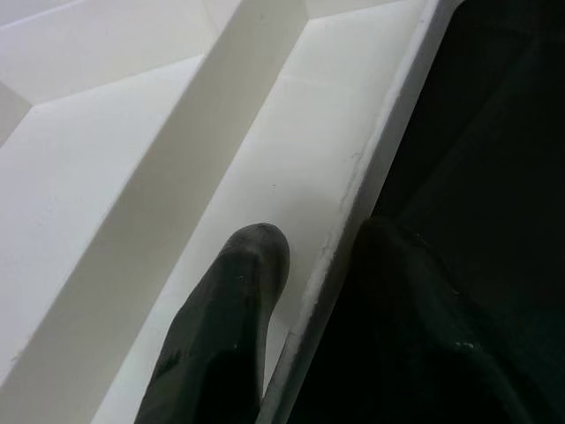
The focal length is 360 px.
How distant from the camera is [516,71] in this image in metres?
0.125

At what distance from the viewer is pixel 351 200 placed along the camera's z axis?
0.086 m

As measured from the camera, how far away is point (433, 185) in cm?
12.0

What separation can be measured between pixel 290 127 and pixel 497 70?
8.5cm

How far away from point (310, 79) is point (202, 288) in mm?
138

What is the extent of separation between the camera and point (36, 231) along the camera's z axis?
0.666 feet

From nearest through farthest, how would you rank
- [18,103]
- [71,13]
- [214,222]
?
[214,222], [71,13], [18,103]

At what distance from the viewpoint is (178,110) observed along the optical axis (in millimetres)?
137

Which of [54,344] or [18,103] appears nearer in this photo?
[54,344]

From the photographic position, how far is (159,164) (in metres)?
0.127

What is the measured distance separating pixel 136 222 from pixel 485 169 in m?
0.120

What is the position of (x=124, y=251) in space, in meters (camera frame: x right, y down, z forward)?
(-0.055, 0.013, 0.123)

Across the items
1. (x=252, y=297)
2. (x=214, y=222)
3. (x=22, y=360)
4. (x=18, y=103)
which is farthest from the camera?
(x=18, y=103)

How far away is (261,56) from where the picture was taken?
17.0 cm

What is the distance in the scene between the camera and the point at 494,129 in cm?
12.4

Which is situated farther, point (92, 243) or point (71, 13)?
point (71, 13)

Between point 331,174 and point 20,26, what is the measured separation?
22.7 centimetres

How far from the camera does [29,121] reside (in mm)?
283

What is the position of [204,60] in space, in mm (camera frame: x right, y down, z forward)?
(-33, -61, 144)

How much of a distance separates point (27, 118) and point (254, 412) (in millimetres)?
320

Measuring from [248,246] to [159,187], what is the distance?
0.213ft

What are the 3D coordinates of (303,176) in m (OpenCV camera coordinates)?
(0.007, -0.015, 0.151)

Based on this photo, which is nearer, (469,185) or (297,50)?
(469,185)
